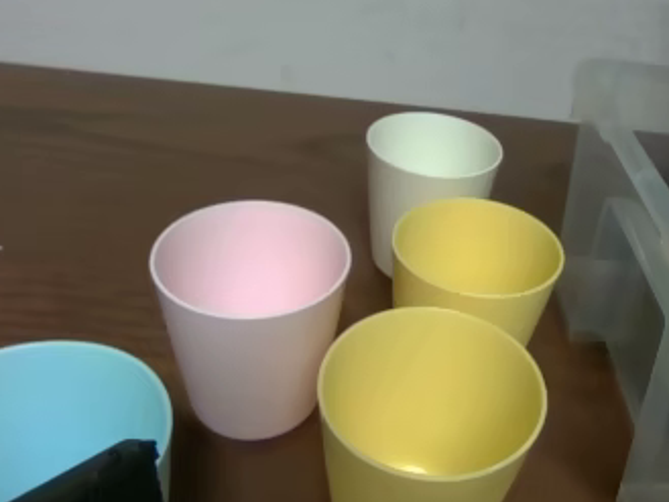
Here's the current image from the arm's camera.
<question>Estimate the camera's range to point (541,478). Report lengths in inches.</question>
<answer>11.1 inches</answer>
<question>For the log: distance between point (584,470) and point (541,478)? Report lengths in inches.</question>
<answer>0.8 inches</answer>
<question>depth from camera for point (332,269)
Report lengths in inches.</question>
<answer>11.1 inches</answer>
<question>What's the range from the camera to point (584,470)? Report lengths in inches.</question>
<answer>11.2 inches</answer>
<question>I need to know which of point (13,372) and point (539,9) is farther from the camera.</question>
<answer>point (539,9)</answer>
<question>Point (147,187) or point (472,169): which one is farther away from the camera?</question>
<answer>point (147,187)</answer>
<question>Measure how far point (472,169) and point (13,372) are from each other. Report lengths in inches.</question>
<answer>9.5 inches</answer>
